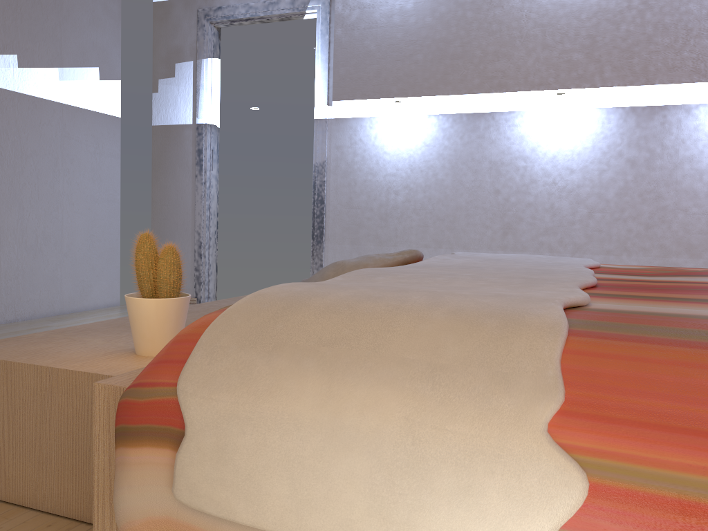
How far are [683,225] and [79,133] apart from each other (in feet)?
11.9

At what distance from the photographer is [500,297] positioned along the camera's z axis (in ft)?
2.90

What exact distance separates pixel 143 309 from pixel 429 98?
2707 mm

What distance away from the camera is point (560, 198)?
140 inches

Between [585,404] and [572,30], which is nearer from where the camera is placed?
[585,404]

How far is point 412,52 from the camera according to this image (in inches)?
142

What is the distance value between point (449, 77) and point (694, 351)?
10.1ft

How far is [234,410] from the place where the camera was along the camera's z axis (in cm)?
76

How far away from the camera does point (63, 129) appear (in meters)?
3.79

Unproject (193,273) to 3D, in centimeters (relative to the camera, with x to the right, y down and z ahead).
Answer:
(-117, 6, 449)

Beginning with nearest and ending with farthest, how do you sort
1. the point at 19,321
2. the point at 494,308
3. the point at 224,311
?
the point at 494,308 < the point at 224,311 < the point at 19,321

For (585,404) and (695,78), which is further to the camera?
(695,78)

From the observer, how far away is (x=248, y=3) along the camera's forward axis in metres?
4.21

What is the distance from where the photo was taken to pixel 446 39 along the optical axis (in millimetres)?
3524

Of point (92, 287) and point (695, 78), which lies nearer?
point (695, 78)

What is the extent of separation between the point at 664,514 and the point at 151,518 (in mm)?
625

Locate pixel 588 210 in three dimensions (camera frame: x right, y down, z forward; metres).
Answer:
(1.34, -0.31, 3.50)

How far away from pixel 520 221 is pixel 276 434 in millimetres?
3130

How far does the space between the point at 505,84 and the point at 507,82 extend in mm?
10

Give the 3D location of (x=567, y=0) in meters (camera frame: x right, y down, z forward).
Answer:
(1.14, -1.42, 3.28)

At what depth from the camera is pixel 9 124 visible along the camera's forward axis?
11.3 feet

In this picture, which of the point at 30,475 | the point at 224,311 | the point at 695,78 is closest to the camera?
the point at 224,311

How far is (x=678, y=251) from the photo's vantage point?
11.0ft
